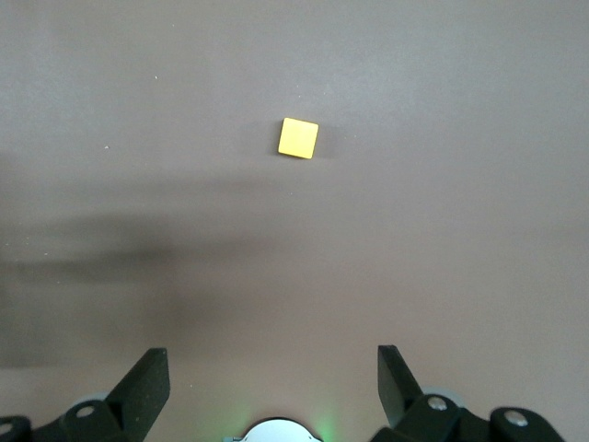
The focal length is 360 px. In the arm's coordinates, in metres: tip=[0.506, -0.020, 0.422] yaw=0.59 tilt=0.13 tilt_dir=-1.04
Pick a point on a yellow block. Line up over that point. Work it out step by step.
Yellow block: at (299, 133)
Spot straight below the gripper: (289, 194)
Error right in the image ≈ 0.018 m
Error up in the image ≈ 0.095 m
Image right, in the arm's axes = (cos(yaw), sin(yaw)) = (cos(0.59), sin(0.59)) = (0.831, 0.556)
Image up, in the arm's axes = (-sin(yaw), cos(yaw)) = (-0.556, 0.831)
Move = error right · image right + error up · image up = 0.018 · (0.831, 0.556) + 0.095 · (-0.556, 0.831) = (-0.038, 0.089) m
Goal = tip + move = (0.506, -0.020) + (-0.038, 0.089) = (0.468, 0.069) m
Length of the move = √((-0.038)² + 0.089²) = 0.097 m
Already lined up (within 0.02 m)? 0.097 ≥ 0.02, so no
